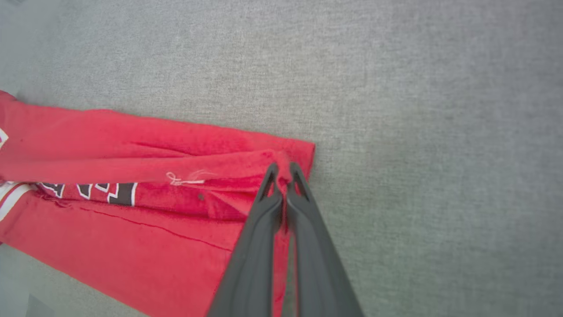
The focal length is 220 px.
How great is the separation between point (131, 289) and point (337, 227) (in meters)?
0.170

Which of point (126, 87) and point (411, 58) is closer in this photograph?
point (411, 58)

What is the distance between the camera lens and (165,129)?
16.6 cm

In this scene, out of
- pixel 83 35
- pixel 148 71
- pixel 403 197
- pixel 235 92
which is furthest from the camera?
pixel 83 35

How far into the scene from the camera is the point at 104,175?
0.580ft

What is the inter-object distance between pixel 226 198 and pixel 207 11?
164 mm

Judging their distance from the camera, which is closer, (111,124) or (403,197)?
(403,197)

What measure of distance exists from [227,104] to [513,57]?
0.585 ft

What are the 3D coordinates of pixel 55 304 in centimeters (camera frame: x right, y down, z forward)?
(-24.6, 16.2, 21.5)

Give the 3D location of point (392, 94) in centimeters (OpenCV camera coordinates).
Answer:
(6.7, -3.7, 12.9)

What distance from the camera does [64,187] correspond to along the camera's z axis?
204 mm

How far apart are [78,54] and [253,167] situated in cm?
27.7

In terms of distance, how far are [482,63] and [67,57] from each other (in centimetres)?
40.3

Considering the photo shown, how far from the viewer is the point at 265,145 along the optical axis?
0.456 ft

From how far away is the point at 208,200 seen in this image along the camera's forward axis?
0.149 m

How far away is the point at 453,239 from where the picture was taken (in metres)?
0.112

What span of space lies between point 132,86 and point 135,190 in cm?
9.9

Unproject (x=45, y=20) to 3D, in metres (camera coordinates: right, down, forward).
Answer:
(-0.369, -0.213, 0.310)

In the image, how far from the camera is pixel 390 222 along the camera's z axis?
0.121 metres

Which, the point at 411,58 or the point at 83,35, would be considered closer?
the point at 411,58

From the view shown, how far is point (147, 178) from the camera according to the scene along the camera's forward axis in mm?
162

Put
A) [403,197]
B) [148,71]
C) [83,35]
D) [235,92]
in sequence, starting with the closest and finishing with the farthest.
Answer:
[403,197] → [235,92] → [148,71] → [83,35]

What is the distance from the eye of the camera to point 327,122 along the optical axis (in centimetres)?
13.7
